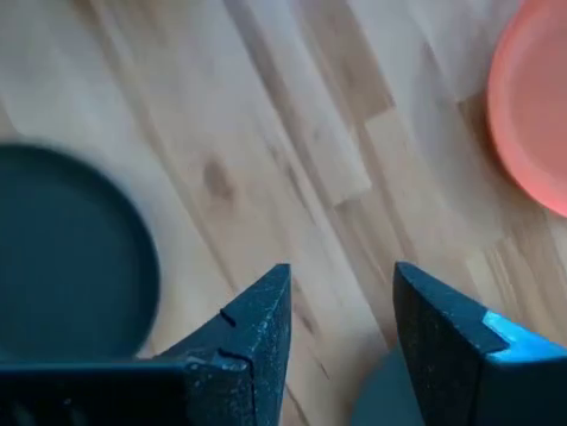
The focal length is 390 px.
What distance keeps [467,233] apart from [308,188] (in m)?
0.137

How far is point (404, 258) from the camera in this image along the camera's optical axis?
31.1 cm

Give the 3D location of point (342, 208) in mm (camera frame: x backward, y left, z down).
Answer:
(-308, -48, -3)

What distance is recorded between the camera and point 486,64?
29.7 centimetres

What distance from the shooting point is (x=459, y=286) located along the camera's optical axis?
313mm

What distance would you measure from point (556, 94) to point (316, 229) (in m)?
0.223

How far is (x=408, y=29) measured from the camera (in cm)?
29.5

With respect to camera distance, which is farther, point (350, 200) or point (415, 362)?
point (350, 200)

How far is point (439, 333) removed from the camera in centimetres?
7.4

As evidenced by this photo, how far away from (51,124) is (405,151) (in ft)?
0.904

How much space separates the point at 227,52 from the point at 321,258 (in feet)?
0.578

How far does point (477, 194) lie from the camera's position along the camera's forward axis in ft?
1.003

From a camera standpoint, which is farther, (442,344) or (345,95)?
(345,95)

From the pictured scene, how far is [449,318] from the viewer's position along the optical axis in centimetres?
7.1

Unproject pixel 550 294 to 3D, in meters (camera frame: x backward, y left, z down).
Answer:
(-0.313, -0.229, 0.070)

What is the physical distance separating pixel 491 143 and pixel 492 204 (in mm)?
50

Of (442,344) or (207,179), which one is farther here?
(207,179)

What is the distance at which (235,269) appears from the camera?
31.3 cm

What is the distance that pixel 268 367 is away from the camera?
0.070m

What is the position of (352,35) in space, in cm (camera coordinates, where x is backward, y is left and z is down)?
(-29.6, -5.4, -13.8)

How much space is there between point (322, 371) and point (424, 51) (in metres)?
0.272
